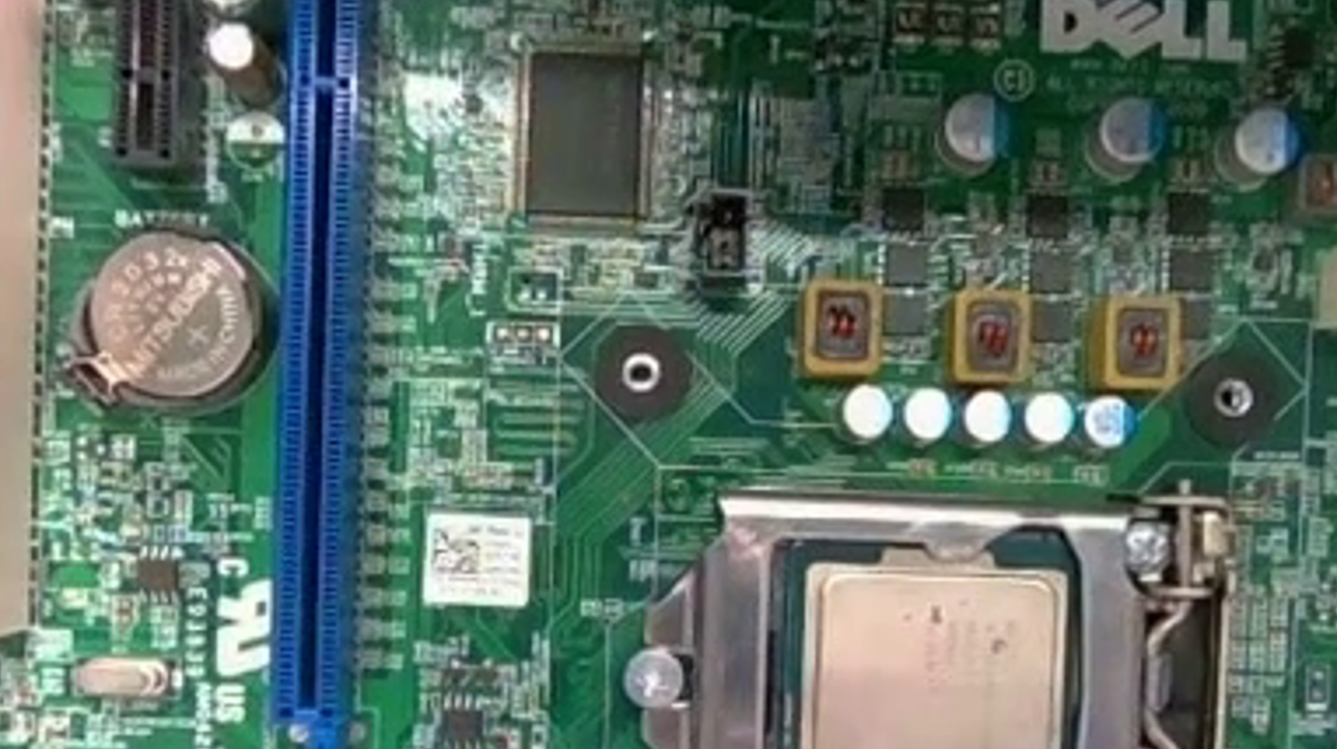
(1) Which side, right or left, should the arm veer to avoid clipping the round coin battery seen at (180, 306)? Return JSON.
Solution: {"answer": "right"}
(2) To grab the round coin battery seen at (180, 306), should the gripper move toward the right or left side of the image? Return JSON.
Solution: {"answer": "left"}
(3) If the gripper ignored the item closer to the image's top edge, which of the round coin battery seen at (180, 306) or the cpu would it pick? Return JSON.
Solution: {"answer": "the cpu"}
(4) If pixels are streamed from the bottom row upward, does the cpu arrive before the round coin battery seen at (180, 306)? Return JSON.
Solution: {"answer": "yes"}
